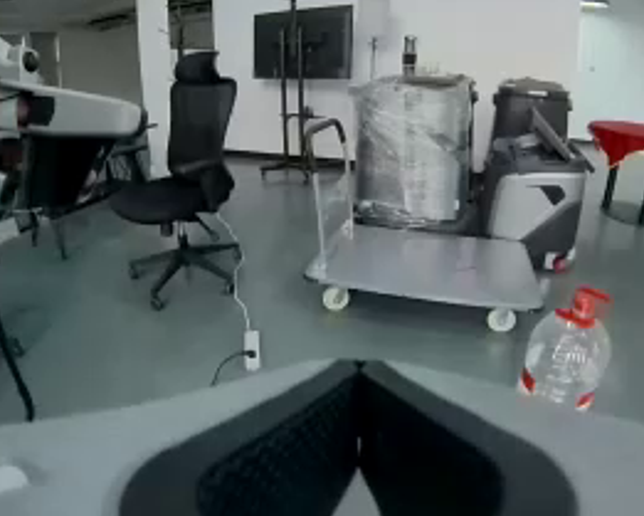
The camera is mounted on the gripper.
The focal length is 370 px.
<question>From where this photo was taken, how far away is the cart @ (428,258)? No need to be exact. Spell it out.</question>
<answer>One hundred eighty-six centimetres</answer>
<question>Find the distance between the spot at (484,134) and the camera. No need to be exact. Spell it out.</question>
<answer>Three hundred twenty-one centimetres</answer>
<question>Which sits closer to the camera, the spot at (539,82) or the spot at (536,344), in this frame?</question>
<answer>The spot at (536,344)</answer>
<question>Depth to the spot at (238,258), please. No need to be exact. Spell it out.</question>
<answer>Two hundred twenty-nine centimetres</answer>
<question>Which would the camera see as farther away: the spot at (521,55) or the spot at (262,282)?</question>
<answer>The spot at (521,55)</answer>
